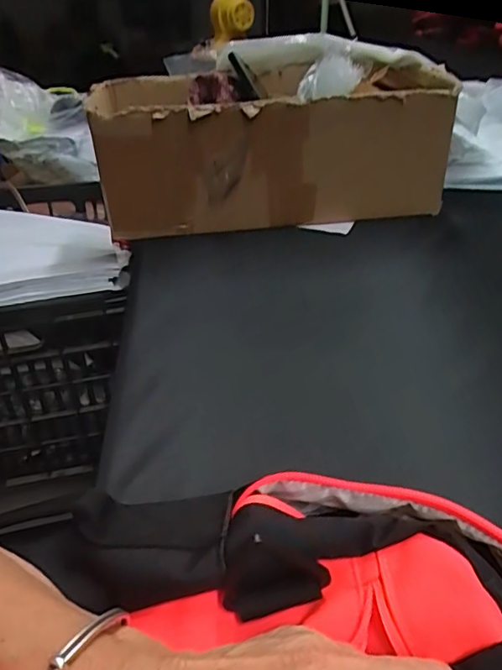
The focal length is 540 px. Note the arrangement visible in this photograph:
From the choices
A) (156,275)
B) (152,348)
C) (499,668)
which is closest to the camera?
(499,668)

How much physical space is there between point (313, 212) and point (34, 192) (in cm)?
60.4

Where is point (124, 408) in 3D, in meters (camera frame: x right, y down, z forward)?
(-0.096, 0.056, 0.405)

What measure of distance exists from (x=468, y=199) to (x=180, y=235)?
38.8 centimetres

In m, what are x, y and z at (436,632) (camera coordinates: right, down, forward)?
(0.075, 0.120, 0.216)

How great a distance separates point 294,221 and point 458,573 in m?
0.50

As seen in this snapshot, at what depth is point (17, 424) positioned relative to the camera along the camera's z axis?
702mm

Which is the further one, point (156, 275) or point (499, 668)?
point (156, 275)

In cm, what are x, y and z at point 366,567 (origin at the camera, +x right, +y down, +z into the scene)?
(5.3, 10.6, 24.4)

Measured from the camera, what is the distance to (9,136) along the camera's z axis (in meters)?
1.14

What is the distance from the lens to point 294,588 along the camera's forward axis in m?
0.24

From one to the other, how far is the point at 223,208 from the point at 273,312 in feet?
0.58

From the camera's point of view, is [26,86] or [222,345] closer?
[222,345]

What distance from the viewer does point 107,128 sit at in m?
0.57

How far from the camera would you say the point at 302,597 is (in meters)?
0.24

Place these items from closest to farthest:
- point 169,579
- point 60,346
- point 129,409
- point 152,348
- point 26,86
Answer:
1. point 169,579
2. point 129,409
3. point 152,348
4. point 60,346
5. point 26,86

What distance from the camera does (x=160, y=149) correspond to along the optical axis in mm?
594

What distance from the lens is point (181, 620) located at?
0.26m

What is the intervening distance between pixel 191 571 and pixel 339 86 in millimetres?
580

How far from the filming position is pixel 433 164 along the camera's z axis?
64.0 cm

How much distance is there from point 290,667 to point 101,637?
0.07 m

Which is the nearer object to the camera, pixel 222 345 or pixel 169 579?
pixel 169 579

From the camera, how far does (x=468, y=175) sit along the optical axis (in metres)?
0.77
